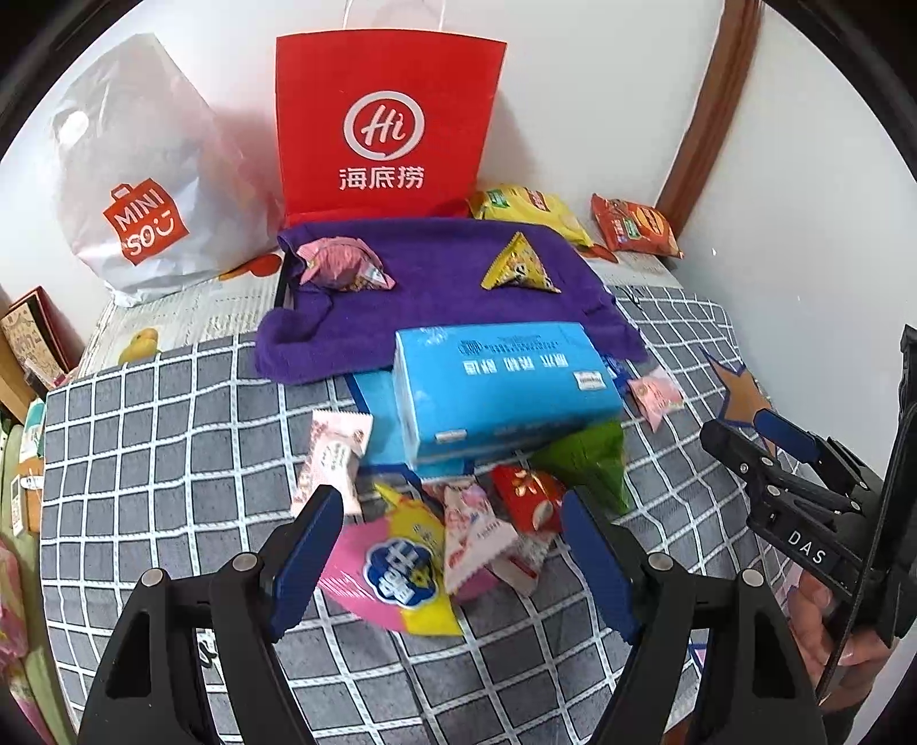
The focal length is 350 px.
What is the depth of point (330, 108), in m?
0.248
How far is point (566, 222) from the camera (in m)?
0.459
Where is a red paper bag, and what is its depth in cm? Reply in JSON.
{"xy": [383, 114], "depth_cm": 27.1}
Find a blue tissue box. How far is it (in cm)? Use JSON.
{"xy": [494, 389], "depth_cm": 22.6}
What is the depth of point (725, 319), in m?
0.480
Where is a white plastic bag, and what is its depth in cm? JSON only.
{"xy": [170, 236], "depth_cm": 25.3}
